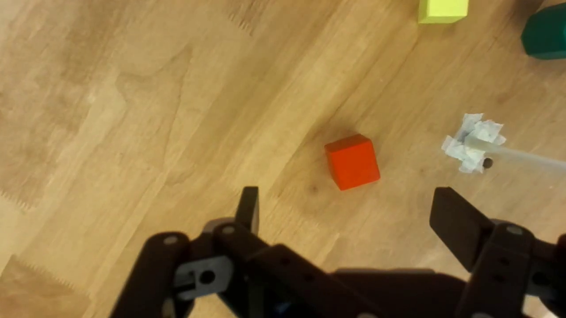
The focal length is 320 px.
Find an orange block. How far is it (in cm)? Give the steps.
Position in the image: (350, 155)
Edges: (345, 138), (359, 185)
Apparent size = √((359 − 345)² + (185 − 138)²) = 49 px
True size ≈ 3.8 cm
Depth = focal length × true size / apparent size = 320 × 3.8 / 49 = 24.8 cm
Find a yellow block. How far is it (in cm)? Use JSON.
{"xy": [431, 14], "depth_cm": 22.3}
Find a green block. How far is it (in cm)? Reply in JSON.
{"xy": [543, 36], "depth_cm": 23.8}
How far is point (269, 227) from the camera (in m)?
0.285
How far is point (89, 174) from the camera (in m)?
0.267
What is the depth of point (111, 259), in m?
0.285
